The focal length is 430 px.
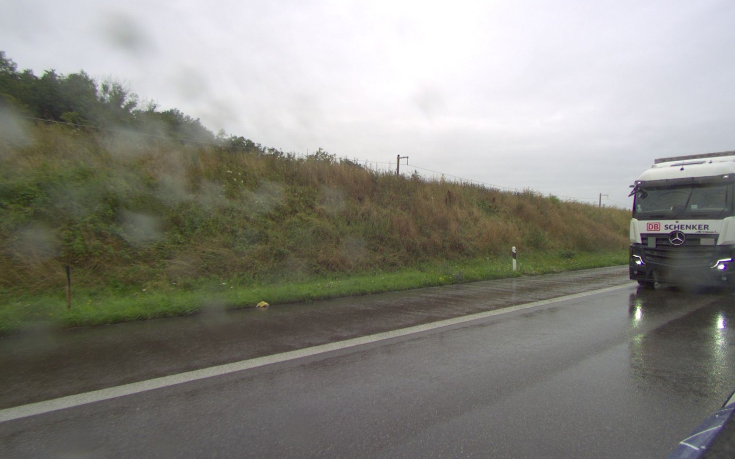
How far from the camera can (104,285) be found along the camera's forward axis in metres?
9.76

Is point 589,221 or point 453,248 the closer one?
point 453,248

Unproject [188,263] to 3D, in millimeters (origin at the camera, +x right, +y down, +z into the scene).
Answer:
(-4899, 902, 11432)

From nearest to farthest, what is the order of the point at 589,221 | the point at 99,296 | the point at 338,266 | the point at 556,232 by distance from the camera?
1. the point at 99,296
2. the point at 338,266
3. the point at 556,232
4. the point at 589,221

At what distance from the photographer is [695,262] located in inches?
462

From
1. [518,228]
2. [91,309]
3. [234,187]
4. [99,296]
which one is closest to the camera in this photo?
[91,309]

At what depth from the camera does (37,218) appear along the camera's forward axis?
1058 cm

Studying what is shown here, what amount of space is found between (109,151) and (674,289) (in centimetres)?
1754

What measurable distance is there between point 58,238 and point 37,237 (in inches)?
20.0

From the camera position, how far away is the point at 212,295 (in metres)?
8.68

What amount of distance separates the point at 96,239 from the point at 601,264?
70.5 ft

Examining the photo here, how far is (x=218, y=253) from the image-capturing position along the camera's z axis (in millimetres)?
12293

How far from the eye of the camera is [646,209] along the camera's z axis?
41.0 ft

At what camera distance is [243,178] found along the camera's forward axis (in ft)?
54.8

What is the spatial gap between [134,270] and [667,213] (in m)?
14.3

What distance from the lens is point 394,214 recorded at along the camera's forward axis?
1860cm

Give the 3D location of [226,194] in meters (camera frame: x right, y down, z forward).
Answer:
(-5.17, -1.22, 15.37)

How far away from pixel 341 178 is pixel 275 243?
8.51 meters

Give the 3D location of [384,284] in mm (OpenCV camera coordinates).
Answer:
(469, 1452, 11732)

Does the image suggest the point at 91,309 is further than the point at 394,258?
No

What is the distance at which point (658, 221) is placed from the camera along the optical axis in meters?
12.4

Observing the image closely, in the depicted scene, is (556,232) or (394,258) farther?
(556,232)

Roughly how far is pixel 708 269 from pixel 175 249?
14.3m
